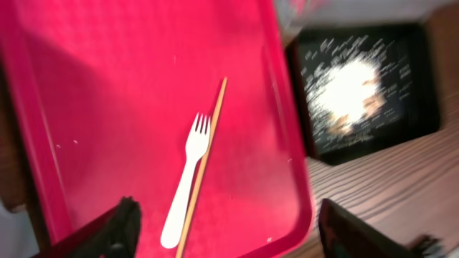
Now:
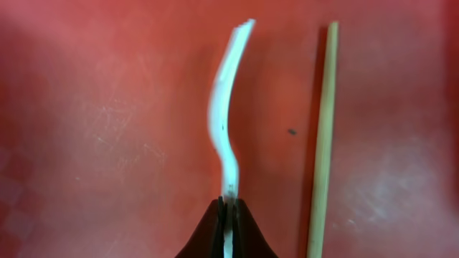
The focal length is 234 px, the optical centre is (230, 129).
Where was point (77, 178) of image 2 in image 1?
[116, 133]
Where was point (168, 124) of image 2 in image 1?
[158, 110]
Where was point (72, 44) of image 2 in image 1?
[118, 76]
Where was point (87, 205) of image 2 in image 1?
[121, 145]
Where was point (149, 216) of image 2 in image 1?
[149, 150]
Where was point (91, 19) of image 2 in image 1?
[127, 67]
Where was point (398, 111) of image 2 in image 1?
[252, 106]
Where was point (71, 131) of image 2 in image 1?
[115, 112]
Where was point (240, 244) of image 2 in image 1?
on the gripper
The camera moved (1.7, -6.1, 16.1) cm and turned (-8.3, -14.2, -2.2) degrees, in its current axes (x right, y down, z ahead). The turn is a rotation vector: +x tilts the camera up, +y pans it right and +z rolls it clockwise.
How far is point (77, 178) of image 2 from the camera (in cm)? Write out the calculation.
In image 1: (116, 133)
Lens distortion: small
Without the rotation = (116, 133) rotated by (8.3, 14.2, 2.2) degrees = (181, 97)
Disparity in x = 181 − 77 = 104 px
Pixels from centre = 181 − 230 = -49 px
Depth = (focal length × move right − pixels from centre × move ahead) ÷ disparity = (234 × 1.7 − (-49) × 16.1) ÷ 104 = (397.8 − (-788.9)) ÷ 104 = 1186.7 ÷ 104 = 11.4 cm
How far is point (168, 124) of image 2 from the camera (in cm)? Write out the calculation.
In image 1: (158, 110)
Lens distortion: small
Without the rotation = (158, 110) rotated by (8.3, 14.2, 2.2) degrees = (219, 75)
Disparity in x = 219 − 168 = 51 px
Pixels from centre = 219 − 230 = -11 px
Depth = (focal length × move right − pixels from centre × move ahead) ÷ disparity = (234 × 1.7 − (-11) × 16.1) ÷ 51 = (397.8 − (-177.1)) ÷ 51 = 574.9 ÷ 51 = 11.3 cm
